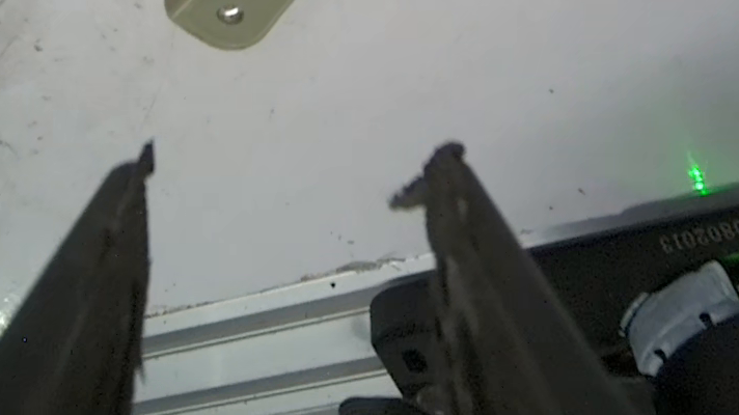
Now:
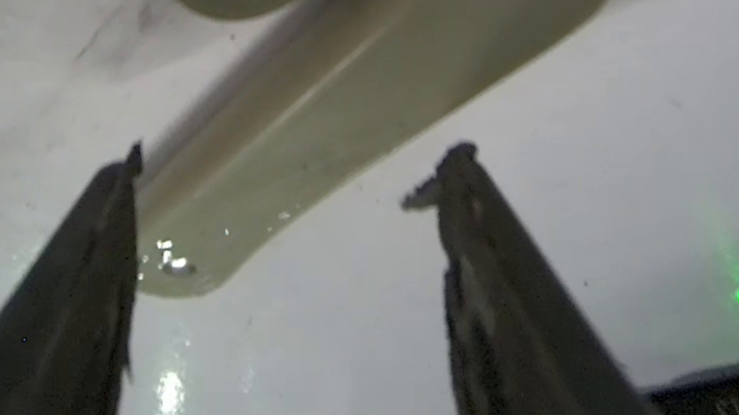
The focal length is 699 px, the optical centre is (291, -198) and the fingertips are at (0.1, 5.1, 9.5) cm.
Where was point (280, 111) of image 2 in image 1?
out of view
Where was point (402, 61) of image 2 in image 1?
out of view
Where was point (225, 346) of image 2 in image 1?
[250, 134]
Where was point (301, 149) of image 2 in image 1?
out of view
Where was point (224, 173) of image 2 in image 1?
out of view
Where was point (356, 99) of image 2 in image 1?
out of view
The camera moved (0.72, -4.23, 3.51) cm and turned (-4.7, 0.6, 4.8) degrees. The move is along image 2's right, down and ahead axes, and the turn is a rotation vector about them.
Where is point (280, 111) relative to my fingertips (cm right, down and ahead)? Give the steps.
In image 1: out of view, so can't triangulate
Estimated depth ≈ 9.8 cm
Right of the camera ≈ -0.2 cm
Down from the camera ≈ 4.0 cm
Offset = (right, down, depth) - fingertips = (-0.2, 4.0, 9.8) - (0.1, 5.1, 9.5) = (-0.3, -1.1, 0.3) cm
If I closed now, would that point be between the fingertips? maybe
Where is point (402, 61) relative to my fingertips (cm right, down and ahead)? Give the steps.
In image 1: out of view, so can't triangulate
Estimated depth ≈ 9.2 cm
Right of the camera ≈ 1.5 cm
Down from the camera ≈ 3.2 cm
Offset = (right, down, depth) - fingertips = (1.5, 3.2, 9.2) - (0.1, 5.1, 9.5) = (1.4, -1.9, -0.3) cm
If I closed now, would that point be between the fingertips? no
